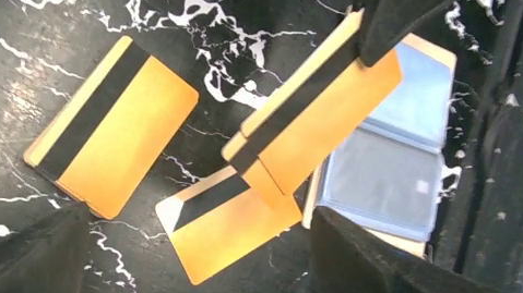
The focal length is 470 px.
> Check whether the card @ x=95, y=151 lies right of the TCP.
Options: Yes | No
No
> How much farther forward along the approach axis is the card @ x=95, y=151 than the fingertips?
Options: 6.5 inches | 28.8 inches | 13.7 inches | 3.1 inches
3.1 inches
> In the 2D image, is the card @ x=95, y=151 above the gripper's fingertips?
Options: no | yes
yes
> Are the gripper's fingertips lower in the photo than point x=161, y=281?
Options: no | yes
no
